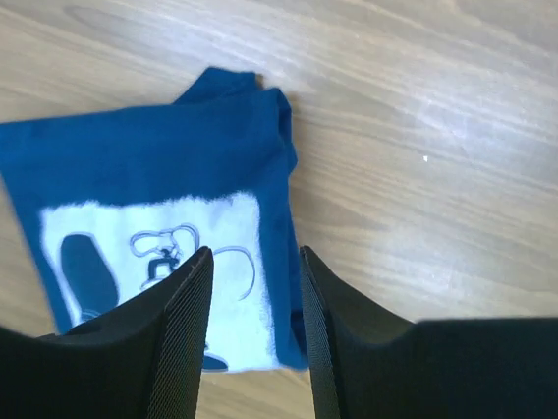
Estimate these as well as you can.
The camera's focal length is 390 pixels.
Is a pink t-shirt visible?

No.

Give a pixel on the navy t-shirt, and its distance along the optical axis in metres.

[150, 162], 0.250 m

